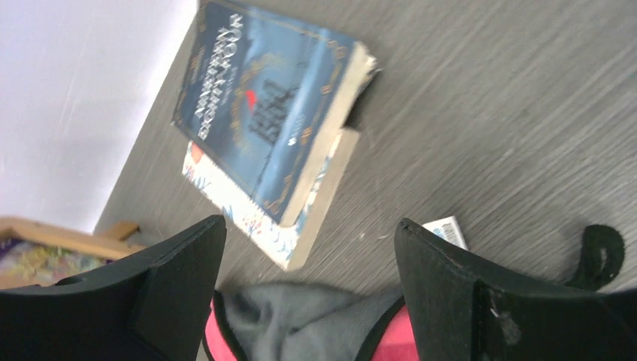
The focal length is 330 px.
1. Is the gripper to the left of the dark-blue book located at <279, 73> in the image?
no
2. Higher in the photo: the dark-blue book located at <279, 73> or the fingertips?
the dark-blue book located at <279, 73>
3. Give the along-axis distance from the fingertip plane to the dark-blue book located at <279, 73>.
approx. 0.147 m
